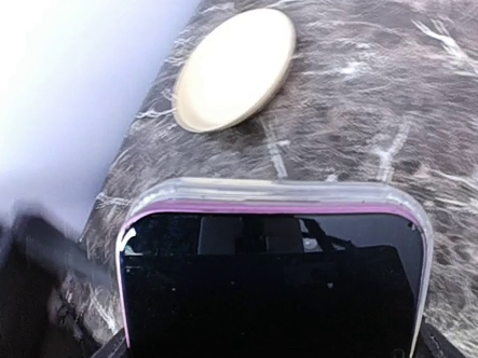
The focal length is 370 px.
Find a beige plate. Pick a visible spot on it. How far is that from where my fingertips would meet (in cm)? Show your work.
Where the fingertips would meet: pixel (275, 349), depth ≈ 9.4 cm
Beige plate: pixel (234, 71), depth ≈ 50.9 cm
Ahead = object depth - fingertip depth = 50.9 - 9.4 = 41.5 cm
Right of the fingertips ≈ -5.5 cm
Down from the fingertips ≈ -17.8 cm
Distance = sqrt(ahead^2 + right^2 + down^2) = sqrt(41.5^2 + (-5.5)^2 + (-17.8)^2) = 45.5 cm
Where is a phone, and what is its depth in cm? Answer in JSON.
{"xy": [273, 295], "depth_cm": 7.8}
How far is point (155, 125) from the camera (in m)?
0.580
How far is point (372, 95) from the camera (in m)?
0.369
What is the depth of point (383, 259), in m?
0.078
